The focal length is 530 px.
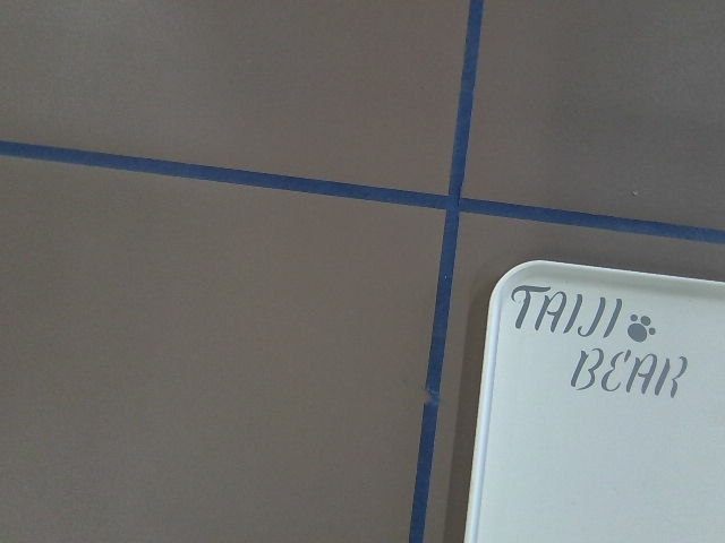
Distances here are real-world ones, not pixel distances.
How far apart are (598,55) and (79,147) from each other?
1.221 ft

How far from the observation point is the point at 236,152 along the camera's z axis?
368 mm

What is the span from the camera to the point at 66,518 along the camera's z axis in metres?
0.356

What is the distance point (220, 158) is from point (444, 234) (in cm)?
16.5

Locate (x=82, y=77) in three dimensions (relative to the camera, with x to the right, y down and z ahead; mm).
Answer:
(-196, -138, 367)

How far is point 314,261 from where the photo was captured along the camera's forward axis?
367 millimetres

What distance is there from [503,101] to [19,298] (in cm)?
36.3

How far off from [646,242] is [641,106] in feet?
0.321

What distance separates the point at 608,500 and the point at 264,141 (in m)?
0.346

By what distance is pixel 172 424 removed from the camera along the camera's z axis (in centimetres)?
36.0

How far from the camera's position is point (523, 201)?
0.372m

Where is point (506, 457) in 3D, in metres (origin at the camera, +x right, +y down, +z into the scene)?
(0.099, 0.126, 0.363)

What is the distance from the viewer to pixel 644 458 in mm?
366

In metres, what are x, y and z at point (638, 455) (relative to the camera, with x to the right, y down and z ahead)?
(0.192, 0.126, 0.366)

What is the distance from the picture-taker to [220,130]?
1.207ft

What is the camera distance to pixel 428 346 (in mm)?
367

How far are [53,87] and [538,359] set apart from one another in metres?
0.387

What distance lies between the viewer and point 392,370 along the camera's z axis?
1.199 ft
